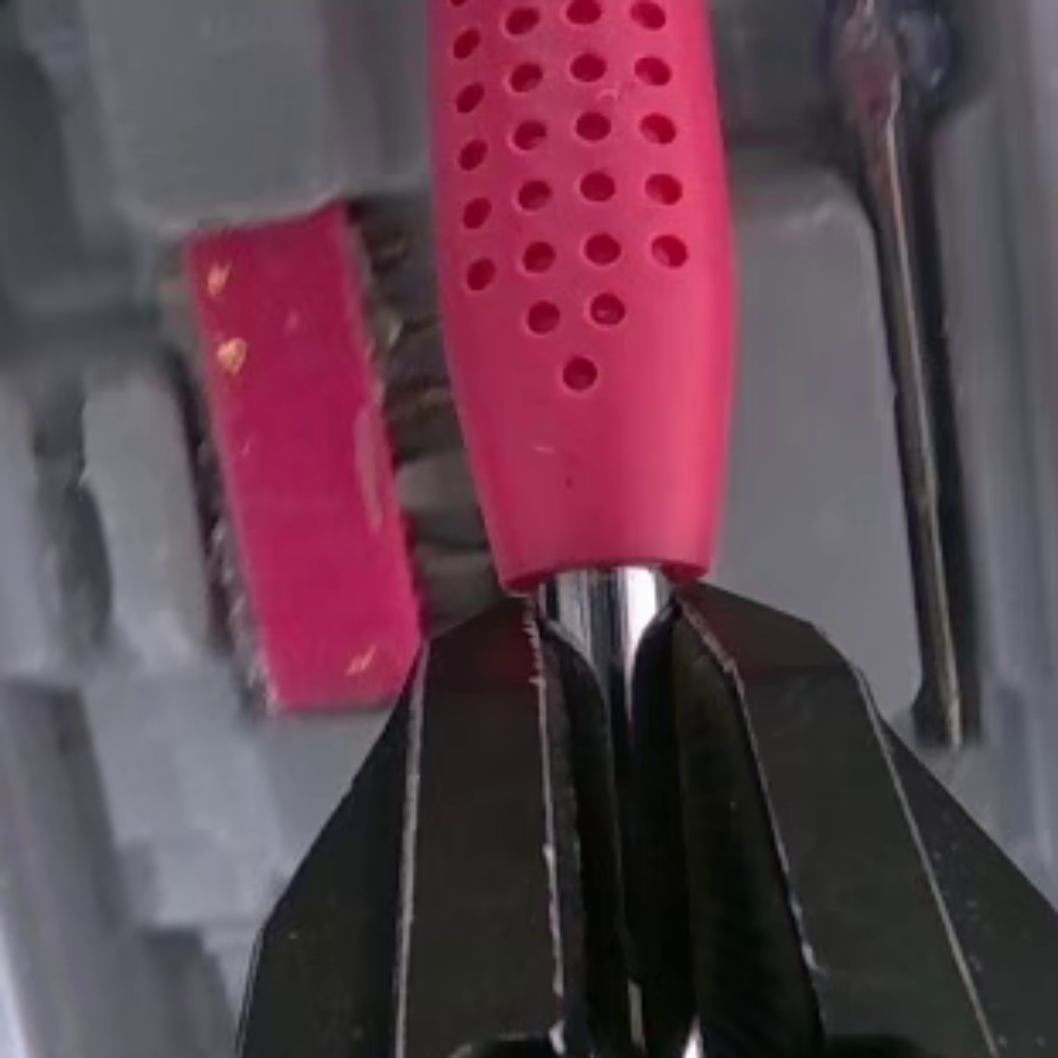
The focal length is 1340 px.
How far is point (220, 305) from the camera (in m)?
0.123
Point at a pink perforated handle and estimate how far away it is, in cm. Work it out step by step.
Position in the image: (581, 117)
Edges: (435, 165), (725, 155)
Apparent size = √((725 - 435)² + (165 - 155)²) = 290 px
Actual size ≈ 2.2 cm
Depth = focal length × actual size / apparent size = 1340 × 2.2 / 290 = 10.2 cm
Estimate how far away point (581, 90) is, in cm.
9.7
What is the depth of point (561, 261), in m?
0.094
